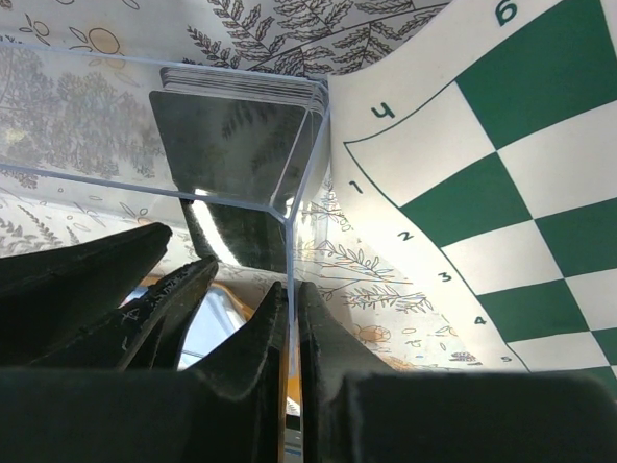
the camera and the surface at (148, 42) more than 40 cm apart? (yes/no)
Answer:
no
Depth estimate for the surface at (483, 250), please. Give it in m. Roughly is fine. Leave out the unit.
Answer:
0.19
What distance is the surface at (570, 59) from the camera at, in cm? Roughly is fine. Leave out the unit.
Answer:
12
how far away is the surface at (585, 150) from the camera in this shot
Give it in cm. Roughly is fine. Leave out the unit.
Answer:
14
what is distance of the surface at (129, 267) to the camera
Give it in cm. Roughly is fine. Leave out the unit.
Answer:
16
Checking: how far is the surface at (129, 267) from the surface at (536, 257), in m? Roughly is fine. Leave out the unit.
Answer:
0.16
